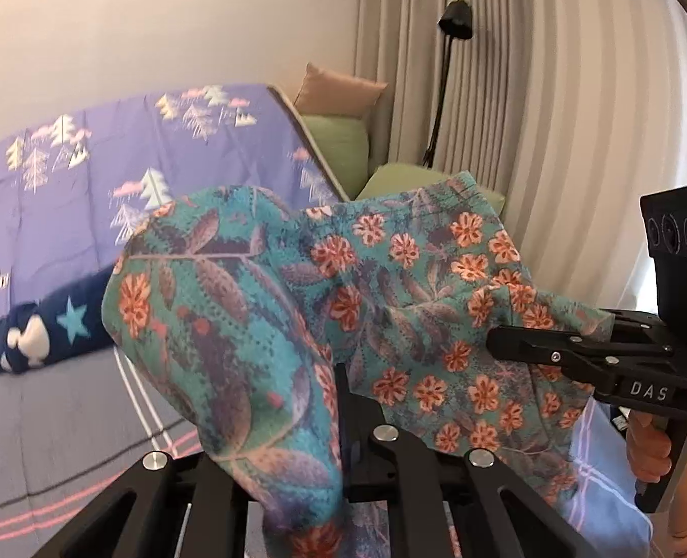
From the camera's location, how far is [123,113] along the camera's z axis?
75.9 cm

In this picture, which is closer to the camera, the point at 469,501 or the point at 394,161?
the point at 469,501

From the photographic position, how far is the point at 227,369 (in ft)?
0.203

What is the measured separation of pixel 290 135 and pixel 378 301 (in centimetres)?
108.6

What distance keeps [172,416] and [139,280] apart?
233mm

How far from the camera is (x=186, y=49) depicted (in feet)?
2.818

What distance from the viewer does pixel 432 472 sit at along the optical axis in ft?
0.197

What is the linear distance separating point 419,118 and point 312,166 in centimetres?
59.6

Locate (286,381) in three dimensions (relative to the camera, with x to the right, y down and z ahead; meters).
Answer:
(-0.012, 0.023, 0.065)

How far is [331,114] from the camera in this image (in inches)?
48.63

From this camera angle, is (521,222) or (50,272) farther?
(521,222)

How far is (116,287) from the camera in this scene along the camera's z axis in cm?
6.9

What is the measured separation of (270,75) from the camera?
113.9 cm

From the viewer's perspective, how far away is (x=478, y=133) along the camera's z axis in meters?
1.024

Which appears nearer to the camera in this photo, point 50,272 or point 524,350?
point 524,350

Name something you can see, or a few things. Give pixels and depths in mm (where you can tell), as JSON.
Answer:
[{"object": "teal floral garment", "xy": [372, 290], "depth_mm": 155}, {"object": "purple tree-print blanket", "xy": [69, 179], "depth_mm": 595}, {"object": "black lamp", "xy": [453, 21]}, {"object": "navy star-print garment", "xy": [49, 325]}]

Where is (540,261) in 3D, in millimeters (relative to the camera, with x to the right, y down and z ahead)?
(766, -76, 1028)

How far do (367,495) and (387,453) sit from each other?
0.040 ft
